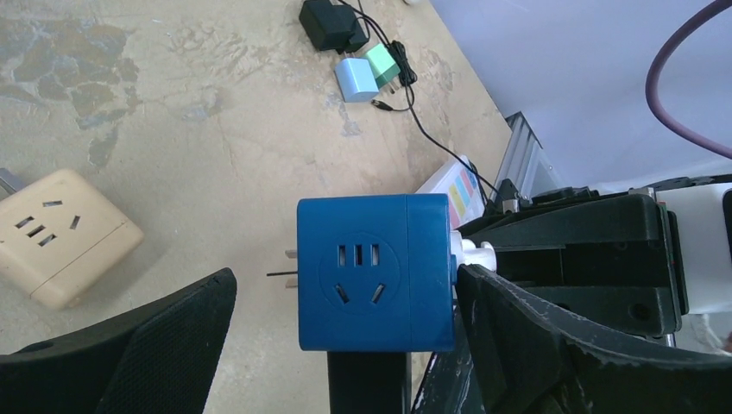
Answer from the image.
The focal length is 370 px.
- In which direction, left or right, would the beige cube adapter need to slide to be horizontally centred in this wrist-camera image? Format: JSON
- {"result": "right"}
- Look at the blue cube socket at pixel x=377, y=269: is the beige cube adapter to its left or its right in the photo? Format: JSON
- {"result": "left"}
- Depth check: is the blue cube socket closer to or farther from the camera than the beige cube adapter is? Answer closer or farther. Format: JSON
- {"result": "closer"}
